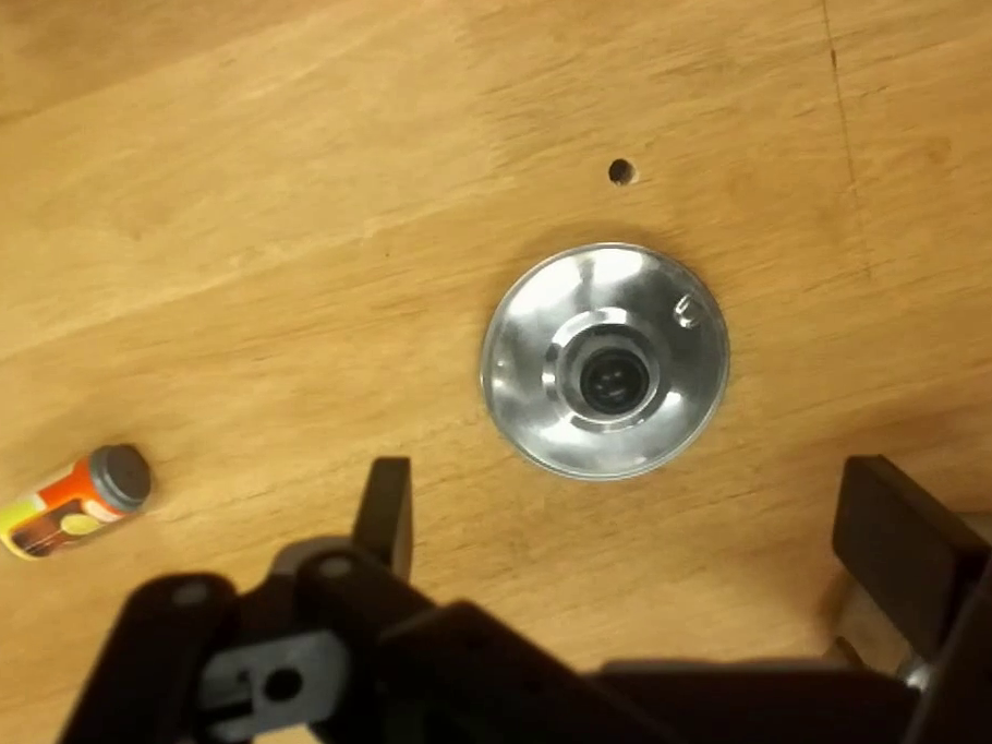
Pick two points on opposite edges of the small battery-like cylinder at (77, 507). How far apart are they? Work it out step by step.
True size ~ 2.7 cm
Opposite edges: (57, 475), (93, 533)
Size in pixels = sqrt((93 - 57)**2 + (533 - 475)**2) = 68 px
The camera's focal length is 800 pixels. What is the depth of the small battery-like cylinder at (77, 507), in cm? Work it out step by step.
Depth = focal length * true size / size in pixels = 800 * 2.7 / 68 = 31.8 cm
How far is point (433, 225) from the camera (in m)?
0.299
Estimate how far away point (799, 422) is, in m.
0.325
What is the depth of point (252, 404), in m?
0.324
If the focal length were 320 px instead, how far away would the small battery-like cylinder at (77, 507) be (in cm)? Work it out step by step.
Depth = focal length * true size / size in pixels = 320 * 2.7 / 68 = 12.7 cm
